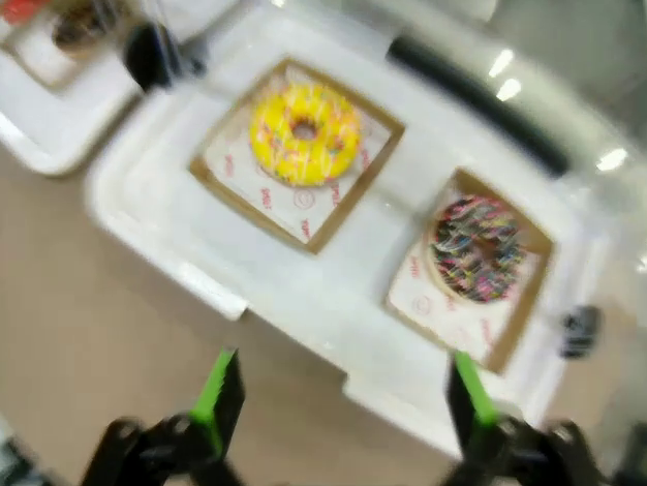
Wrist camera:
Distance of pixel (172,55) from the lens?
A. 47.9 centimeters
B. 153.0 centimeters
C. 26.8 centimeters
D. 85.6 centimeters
C. 26.8 centimeters
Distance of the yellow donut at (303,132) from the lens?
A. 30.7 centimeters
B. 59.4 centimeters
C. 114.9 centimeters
A. 30.7 centimeters
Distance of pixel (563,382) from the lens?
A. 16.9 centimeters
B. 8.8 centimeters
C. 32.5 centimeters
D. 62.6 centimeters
C. 32.5 centimeters
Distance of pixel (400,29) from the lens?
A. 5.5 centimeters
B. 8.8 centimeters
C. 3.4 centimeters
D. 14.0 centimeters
D. 14.0 centimeters
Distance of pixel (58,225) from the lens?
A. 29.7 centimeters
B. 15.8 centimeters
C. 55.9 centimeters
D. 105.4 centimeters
A. 29.7 centimeters
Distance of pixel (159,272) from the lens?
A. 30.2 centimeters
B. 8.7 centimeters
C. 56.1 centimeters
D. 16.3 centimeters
A. 30.2 centimeters
